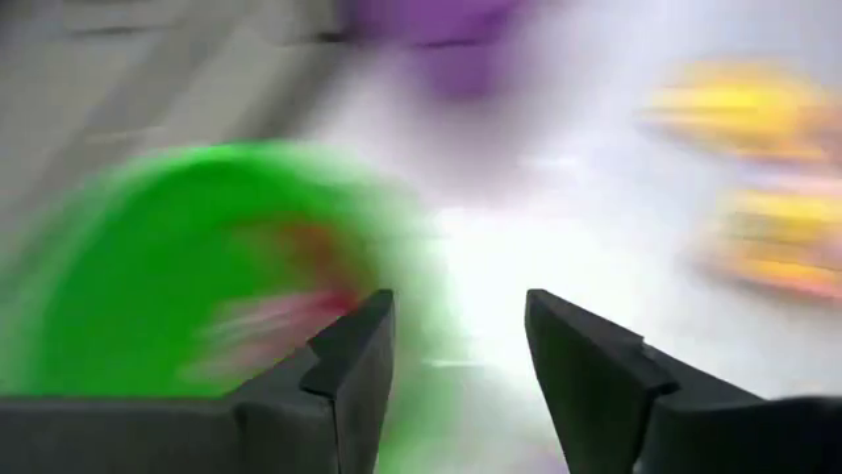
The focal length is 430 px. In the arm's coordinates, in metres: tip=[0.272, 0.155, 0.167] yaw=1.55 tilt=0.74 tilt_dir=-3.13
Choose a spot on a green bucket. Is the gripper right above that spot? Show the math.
Green bucket: pixel (198, 263)
Spot straight below the gripper: (450, 376)
Offset right in the picture ≈ -0.133 m
Offset up in the picture ≈ 0.052 m
Picture right, in the arm's axes = (cos(yaw), sin(yaw)) = (cos(1.55), sin(1.55)) = (0.021, 1.000)
Picture up, in the arm's axes = (-sin(yaw), cos(yaw)) = (-1.000, 0.021)
Move = offset right * picture right + offset up * picture up = -0.133 * (0.021, 1.000) + 0.052 * (-1.000, 0.021) = (-0.055, -0.132) m
Goal = tip + move = (0.272, 0.155) + (-0.055, -0.132) = (0.217, 0.023) m
Distance to move = sqrt((-0.055)^2 + (-0.132)^2) = 0.143 m
Lined up (within 0.02 m)? 0.143 >= 0.02, so no
